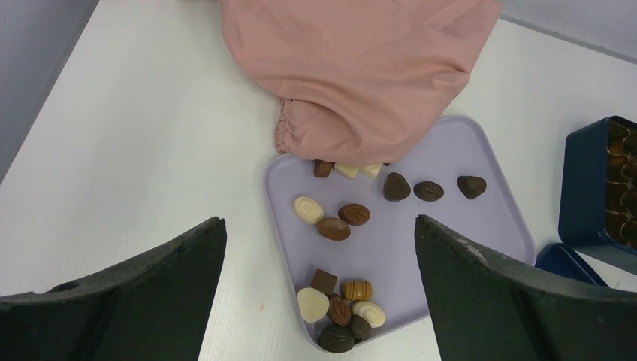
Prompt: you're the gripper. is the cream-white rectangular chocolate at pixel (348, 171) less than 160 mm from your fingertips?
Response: No.

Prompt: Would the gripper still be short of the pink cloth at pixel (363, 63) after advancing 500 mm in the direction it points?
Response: No.

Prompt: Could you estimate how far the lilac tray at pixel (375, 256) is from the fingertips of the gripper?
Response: ~240 mm.

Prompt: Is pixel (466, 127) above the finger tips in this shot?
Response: Yes.

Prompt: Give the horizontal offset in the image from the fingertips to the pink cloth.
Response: Right 53 mm.

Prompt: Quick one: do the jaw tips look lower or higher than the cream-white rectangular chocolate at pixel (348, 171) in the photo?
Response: Lower.

